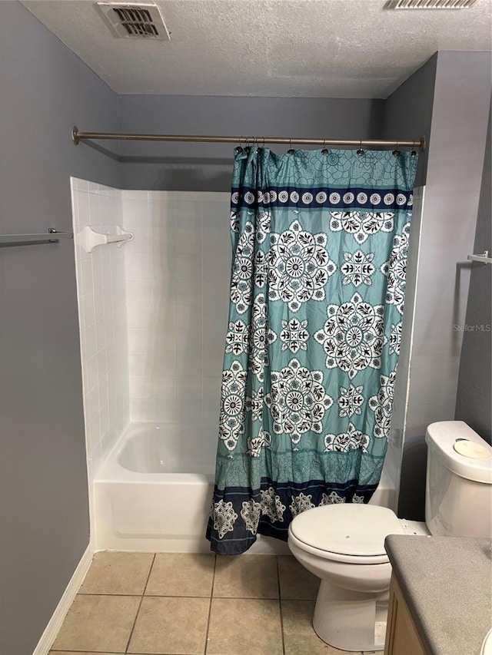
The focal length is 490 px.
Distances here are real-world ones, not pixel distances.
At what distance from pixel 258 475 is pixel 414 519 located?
0.81 m

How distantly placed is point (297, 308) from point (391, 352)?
0.46m

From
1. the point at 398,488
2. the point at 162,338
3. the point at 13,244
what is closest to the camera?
the point at 13,244

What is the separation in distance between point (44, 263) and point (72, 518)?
111 cm

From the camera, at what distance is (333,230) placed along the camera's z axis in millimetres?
2074

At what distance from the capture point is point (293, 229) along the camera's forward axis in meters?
2.07

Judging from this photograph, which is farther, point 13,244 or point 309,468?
point 309,468

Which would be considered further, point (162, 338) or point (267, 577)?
point (162, 338)

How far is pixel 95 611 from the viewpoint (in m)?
2.05

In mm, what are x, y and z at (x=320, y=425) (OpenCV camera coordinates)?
(340, 446, 2230)

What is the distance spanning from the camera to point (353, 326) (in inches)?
84.7

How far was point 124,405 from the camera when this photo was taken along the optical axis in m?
2.94

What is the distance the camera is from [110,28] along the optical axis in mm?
1723

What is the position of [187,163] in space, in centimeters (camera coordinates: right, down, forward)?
(-32, -91, 272)

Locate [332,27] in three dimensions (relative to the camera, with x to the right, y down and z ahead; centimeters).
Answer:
(30, -104, 171)

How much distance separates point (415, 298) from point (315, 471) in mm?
912

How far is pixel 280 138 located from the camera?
1989 mm

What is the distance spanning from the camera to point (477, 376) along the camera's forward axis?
2.04m

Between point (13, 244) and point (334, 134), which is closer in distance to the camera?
point (13, 244)

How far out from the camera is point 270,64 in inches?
82.7

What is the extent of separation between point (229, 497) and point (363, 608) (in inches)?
27.5

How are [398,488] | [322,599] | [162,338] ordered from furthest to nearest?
[162,338] → [398,488] → [322,599]

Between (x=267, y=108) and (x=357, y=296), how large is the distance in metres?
1.21
